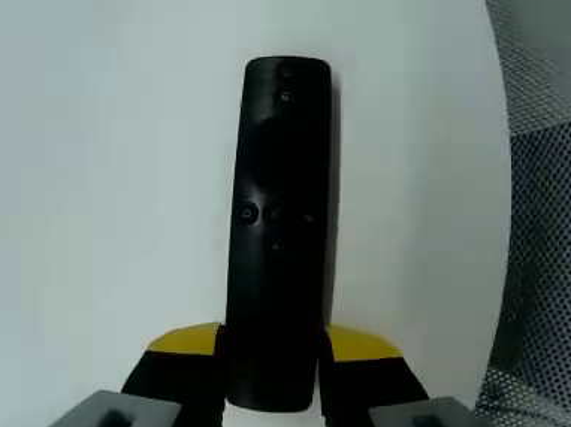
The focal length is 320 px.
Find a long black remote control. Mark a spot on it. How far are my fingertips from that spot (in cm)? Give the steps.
Where the fingertips would meet: pixel (270, 289), depth ≈ 12.4 cm
Long black remote control: pixel (271, 336), depth ≈ 10.4 cm
Forward = object depth - fingertip depth = 10.4 - 12.4 = -2.0 cm
Right of the fingertips ≈ 0.1 cm
Down from the fingertips ≈ 1.1 cm
Total distance = √(forward² + right² + down²) = √((-2.0)² + 0.1² + 1.1²) = 2.3 cm
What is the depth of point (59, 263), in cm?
14.3
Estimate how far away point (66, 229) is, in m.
0.146
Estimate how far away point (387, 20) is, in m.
0.146
